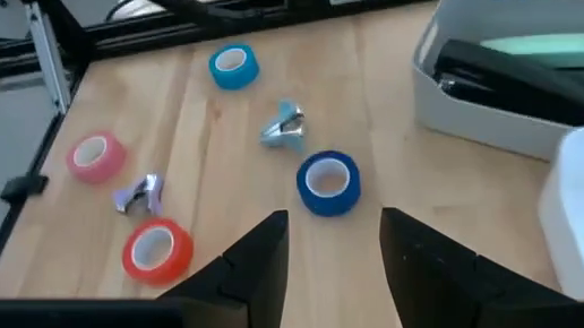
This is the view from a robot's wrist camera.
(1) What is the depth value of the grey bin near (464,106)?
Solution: 0.326 m
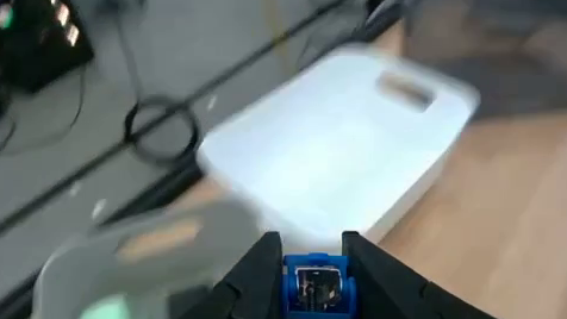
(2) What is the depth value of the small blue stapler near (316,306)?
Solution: 0.082 m
